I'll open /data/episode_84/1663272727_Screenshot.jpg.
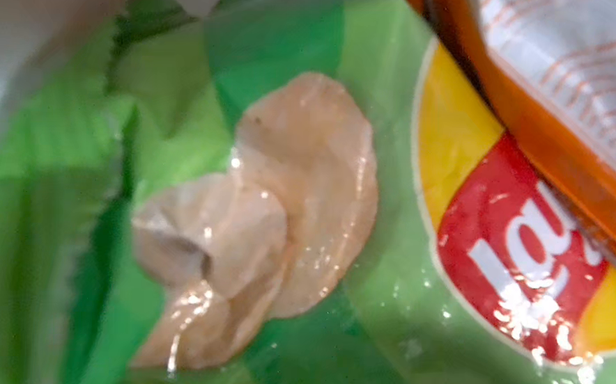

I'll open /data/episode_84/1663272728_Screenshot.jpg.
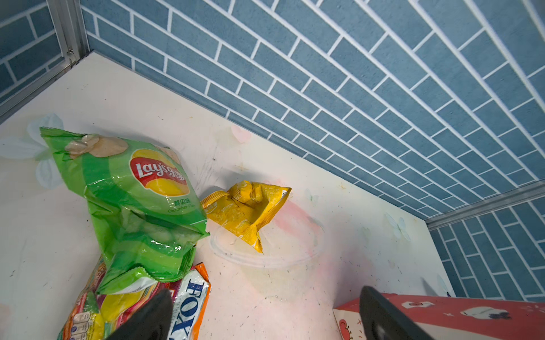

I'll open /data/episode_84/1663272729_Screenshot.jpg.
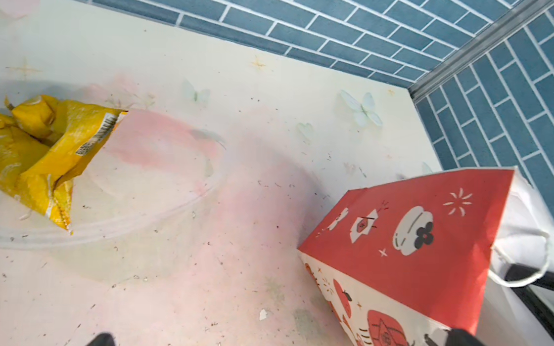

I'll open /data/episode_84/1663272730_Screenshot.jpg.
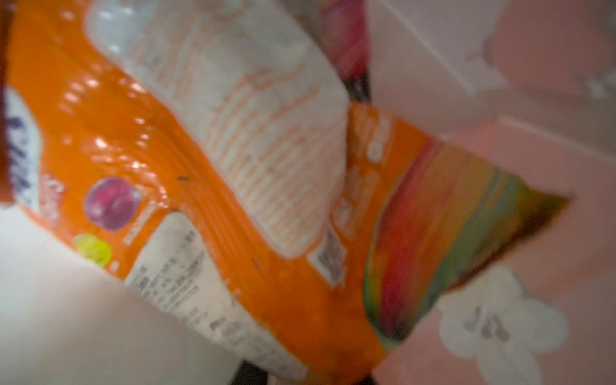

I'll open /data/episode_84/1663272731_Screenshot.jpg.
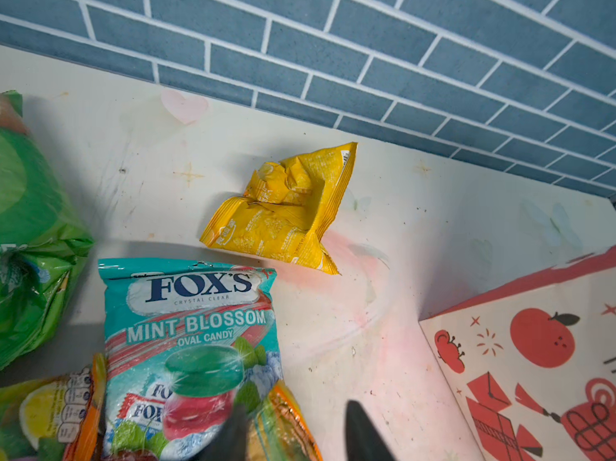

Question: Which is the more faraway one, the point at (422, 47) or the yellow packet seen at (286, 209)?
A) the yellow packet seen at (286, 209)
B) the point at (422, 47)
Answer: B

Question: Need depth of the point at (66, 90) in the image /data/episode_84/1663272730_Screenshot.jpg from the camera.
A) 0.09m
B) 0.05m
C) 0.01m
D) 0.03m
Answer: B

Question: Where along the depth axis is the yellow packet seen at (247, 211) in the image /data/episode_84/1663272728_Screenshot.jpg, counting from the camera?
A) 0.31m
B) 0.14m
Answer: A

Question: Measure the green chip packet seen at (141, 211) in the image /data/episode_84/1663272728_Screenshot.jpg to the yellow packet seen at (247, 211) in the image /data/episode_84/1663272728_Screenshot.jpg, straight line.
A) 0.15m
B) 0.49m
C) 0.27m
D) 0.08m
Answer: A

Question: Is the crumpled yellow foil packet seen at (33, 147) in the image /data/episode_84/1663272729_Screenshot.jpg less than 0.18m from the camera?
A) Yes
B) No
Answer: B

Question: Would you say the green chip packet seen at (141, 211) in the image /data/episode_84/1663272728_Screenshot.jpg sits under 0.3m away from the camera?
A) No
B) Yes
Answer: B

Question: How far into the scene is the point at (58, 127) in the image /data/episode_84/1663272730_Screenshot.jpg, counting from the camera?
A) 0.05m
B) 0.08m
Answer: A

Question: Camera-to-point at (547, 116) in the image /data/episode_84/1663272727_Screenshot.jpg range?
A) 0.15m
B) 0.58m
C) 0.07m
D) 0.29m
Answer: C

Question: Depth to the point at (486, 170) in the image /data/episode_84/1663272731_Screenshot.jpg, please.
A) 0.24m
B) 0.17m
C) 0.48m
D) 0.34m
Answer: C

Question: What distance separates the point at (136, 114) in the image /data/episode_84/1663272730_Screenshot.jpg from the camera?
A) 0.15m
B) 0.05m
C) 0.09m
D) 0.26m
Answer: B

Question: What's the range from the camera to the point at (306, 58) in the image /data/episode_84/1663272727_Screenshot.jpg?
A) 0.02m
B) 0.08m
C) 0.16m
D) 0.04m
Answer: B

